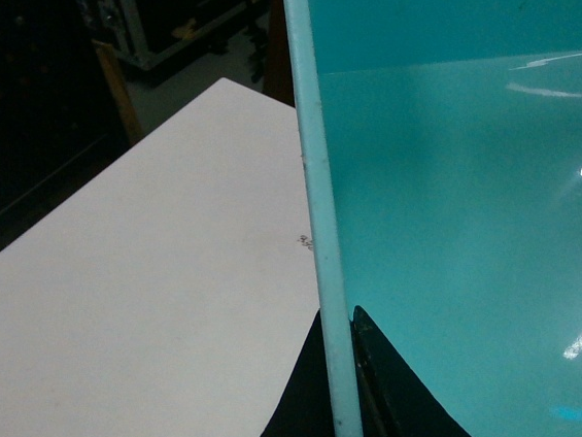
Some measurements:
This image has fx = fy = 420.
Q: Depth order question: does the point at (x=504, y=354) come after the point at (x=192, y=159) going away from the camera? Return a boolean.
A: false
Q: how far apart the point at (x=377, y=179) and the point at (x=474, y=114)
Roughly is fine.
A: 2 inches
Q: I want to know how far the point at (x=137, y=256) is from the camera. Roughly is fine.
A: 17 inches
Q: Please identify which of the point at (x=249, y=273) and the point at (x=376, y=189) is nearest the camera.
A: the point at (x=376, y=189)
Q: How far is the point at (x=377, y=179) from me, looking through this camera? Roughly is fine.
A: 6 inches
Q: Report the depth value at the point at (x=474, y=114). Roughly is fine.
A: 7 inches
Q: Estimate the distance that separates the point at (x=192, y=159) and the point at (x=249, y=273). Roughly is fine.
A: 7 inches
